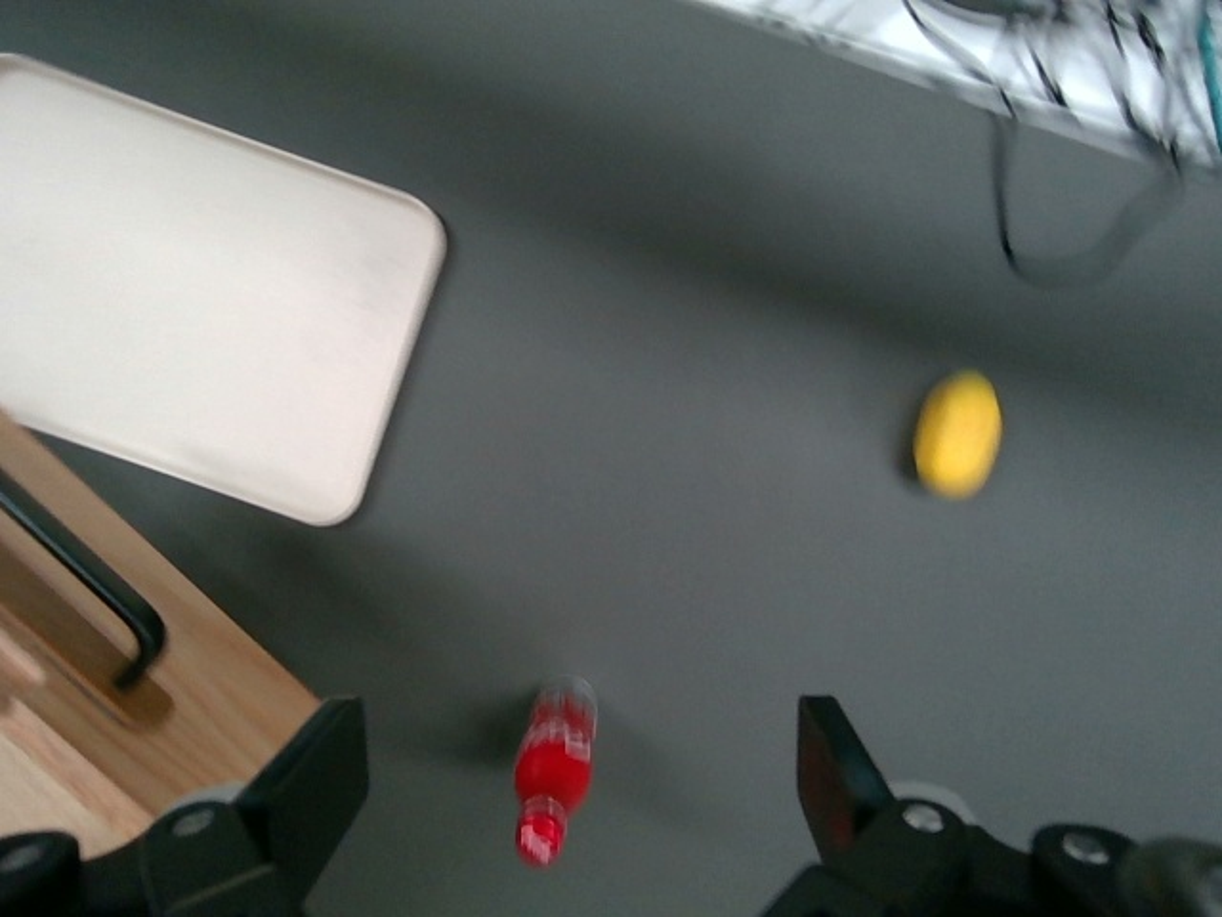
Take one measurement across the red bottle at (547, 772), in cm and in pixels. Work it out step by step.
Physical size ≈ 5.2 cm
Edge pixels: (514, 770), (592, 776)
Size in the image = √((592 − 514)² + (776 − 770)²) = 78 px
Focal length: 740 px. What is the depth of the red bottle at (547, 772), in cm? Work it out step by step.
Depth = focal length × physical size / size in the image = 740 × 5.2 / 78 = 49.3 cm
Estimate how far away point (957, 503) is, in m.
0.597
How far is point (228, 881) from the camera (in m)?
0.081
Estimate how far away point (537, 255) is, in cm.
58.1
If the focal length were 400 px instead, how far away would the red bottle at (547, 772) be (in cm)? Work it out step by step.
Depth = focal length × physical size / size in the image = 400 × 5.2 / 78 = 26.7 cm
